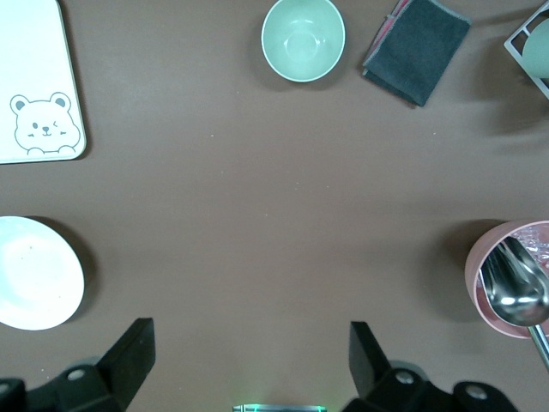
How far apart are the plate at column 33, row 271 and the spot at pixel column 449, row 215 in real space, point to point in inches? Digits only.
30.6
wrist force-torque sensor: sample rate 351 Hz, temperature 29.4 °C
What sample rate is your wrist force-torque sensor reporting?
My wrist force-torque sensor is reporting a sample rate of 351 Hz.
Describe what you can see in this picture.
Your black gripper fingers are over a brownish-grey surface with a mint green bowl, a folded dark cloth, a round white dish, a white board with a bear drawing, and a pink container with a spoon resting in it.
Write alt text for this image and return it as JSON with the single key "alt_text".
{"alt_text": "Kitchen items spread around the edges of a brownish-grey surface, with two black gripper fingers at the bottom."}
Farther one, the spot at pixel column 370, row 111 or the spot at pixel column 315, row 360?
spot at pixel column 315, row 360
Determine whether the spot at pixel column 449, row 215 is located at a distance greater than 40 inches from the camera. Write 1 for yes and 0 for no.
0
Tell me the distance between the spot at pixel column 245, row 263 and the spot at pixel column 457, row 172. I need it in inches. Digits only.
16.1
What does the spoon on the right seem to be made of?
Shiny metal
